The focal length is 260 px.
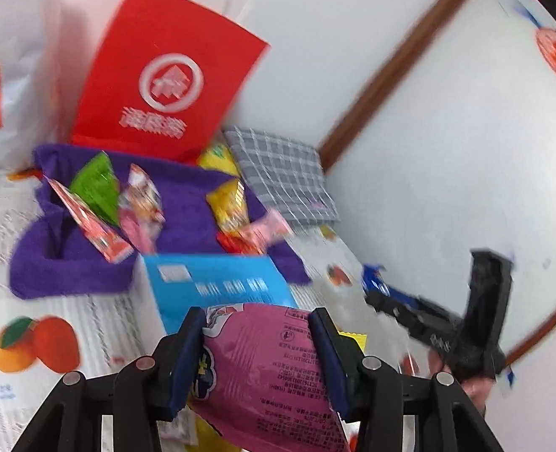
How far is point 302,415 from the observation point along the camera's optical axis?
2.87 inches

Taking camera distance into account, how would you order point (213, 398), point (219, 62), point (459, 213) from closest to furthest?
point (213, 398) < point (219, 62) < point (459, 213)

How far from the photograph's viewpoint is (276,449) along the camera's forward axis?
2.77 inches

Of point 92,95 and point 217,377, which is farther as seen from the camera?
point 92,95

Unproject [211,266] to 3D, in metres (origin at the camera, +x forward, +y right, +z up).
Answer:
(0.229, -0.060, -0.037)

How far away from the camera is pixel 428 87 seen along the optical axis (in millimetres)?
608

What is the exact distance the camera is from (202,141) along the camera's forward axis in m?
0.396

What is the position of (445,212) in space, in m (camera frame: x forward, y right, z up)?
(0.613, 0.465, 0.047)

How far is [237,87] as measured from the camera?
35.7cm

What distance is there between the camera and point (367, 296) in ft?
0.824

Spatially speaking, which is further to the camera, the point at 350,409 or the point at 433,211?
the point at 433,211

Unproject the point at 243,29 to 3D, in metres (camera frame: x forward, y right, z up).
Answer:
(0.283, -0.041, 0.276)

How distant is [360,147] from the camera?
2.507ft

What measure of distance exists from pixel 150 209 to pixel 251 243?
0.165 metres

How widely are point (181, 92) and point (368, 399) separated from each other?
379mm

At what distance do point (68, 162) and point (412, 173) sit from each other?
30.74 inches

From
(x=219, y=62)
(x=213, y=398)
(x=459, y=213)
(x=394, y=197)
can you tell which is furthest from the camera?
(x=394, y=197)

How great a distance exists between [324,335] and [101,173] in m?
0.267

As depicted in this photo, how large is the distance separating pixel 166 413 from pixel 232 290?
0.548ft

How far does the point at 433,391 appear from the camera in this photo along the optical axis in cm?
5.7

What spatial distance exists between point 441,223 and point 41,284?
0.808 metres

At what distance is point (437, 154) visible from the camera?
0.617 m

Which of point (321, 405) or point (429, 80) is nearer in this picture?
point (321, 405)
